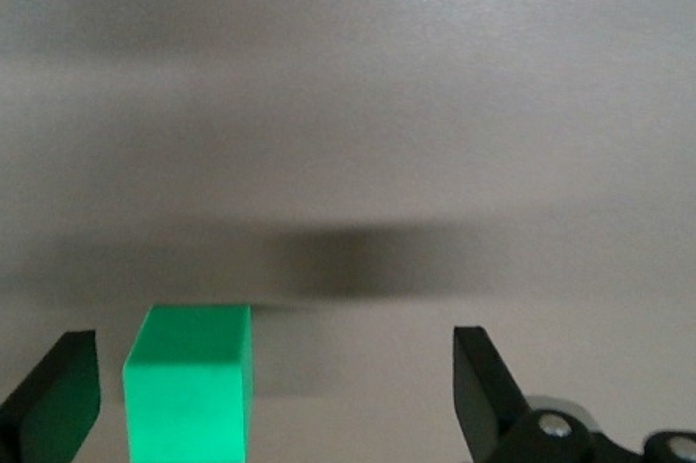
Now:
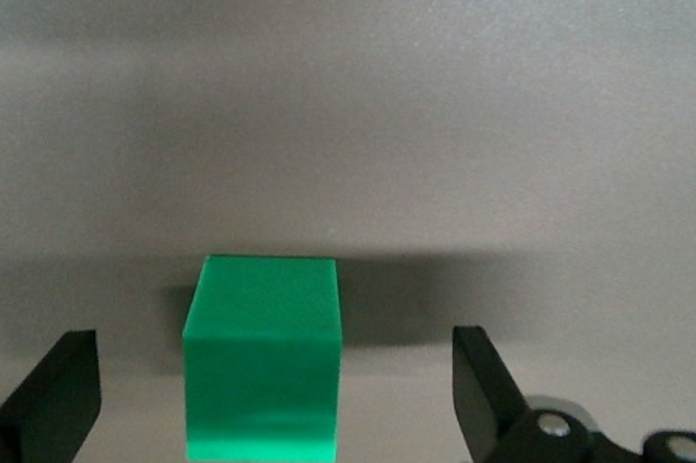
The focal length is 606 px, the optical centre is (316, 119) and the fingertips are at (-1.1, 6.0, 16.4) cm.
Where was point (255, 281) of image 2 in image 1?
[186, 323]
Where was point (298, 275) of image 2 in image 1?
[220, 320]
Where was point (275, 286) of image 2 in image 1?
[202, 326]
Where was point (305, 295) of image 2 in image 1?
[222, 336]
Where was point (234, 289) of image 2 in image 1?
[167, 332]
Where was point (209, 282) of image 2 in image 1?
[148, 327]
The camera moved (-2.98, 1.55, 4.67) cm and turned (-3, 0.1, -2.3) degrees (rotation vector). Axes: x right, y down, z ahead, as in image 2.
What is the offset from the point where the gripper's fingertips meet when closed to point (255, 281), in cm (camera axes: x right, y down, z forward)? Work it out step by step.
Same point in image 1: (186, 323)
Lens distortion: small
Corrected for the turn = (186, 323) rotated by (3, -0.1, 2.3) degrees = (180, 283)
Parallax in x = 180 - 255 = -75 px
Pixels from centre = 180 - 316 = -136 px
Depth = (focal length * move right - pixels from centre * move ahead) / parallax = (606 * (-2.98) - (-136) * 4.67) / (-75) = (-1805.88 - (-635.12)) / (-75) = -1170.76 / (-75) = 15.6 cm
Right of the camera = (x - centre x) * depth / focal length = (255 - 316) * 15.6 / 606 = -1.6 cm
Down from the camera = (y - centre y) * depth / focal length = (281 - 119) * 15.6 / 606 = 4.2 cm
From the fingertips = (right, down, depth) - fingertips = (-1.6, 4.2, 15.6) - (-1.1, 6.0, 16.4) = (-0.5, -1.8, -0.8) cm
Between the fingers? no
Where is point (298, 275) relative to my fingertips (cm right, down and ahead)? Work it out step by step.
Same point in image 1: (220, 320)
Lens distortion: small
Corrected for the turn = (220, 320) rotated by (3, -0.1, 2.3) degrees = (213, 281)
Parallax in x = 213 - 298 = -85 px
Pixels from centre = 213 - 316 = -103 px
Depth = (focal length * move right - pixels from centre * move ahead) / parallax = (606 * (-2.98) - (-103) * 4.67) / (-85) = (-1805.88 - (-481.01)) / (-85) = -1324.87 / (-85) = 15.6 cm
Right of the camera = (x - centre x) * depth / focal length = (298 - 316) * 15.6 / 606 = -0.5 cm
Down from the camera = (y - centre y) * depth / focal length = (275 - 119) * 15.6 / 606 = 4.0 cm
From the fingertips = (right, down, depth) - fingertips = (-0.5, 4.0, 15.6) - (-1.1, 6.0, 16.4) = (0.6, -2.0, -0.8) cm
Between the fingers? no
